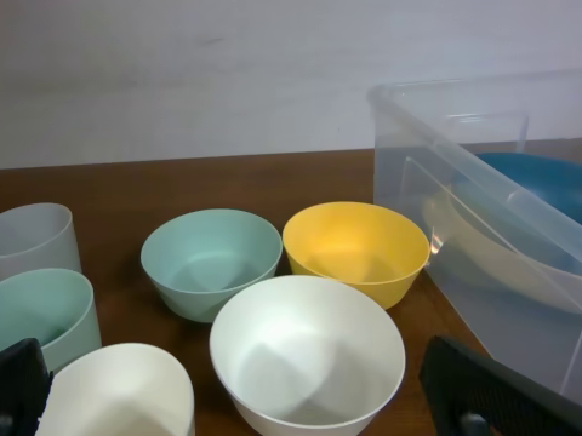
Before grasping the white cup at column 32, row 228, should you move the gripper right?
Answer: No
Before grasping the white bowl at column 308, row 349, should you move the gripper right?
Answer: Yes
Before grasping the yellow bowl at column 354, row 244, should you move the gripper right?
Answer: Yes
Before grasping the small teal bowl at column 211, row 252, should you move the gripper right?
Answer: No
Teleop check — nudging the hand 5 inches forward, would it still be short of the small teal bowl at column 211, row 252?
Answer: Yes
Distance of the white cup at column 32, row 228 from the lens? A rough figure will do.
Answer: I'd say 13 inches.
How far forward of the tool tip is the white bowl at column 308, row 349, along the tool axis? A rough figure will do.
Answer: 6 inches.
